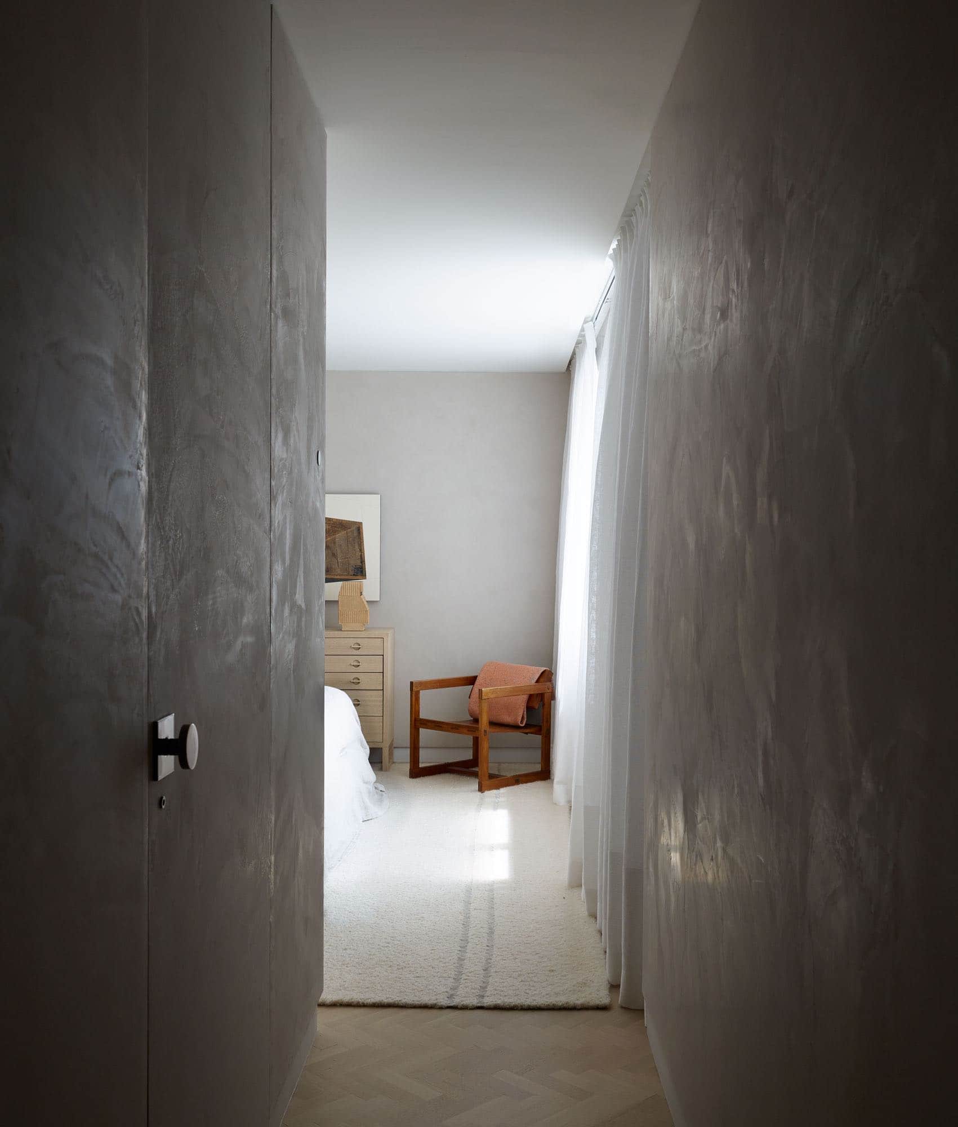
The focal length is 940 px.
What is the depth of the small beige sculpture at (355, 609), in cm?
600.4
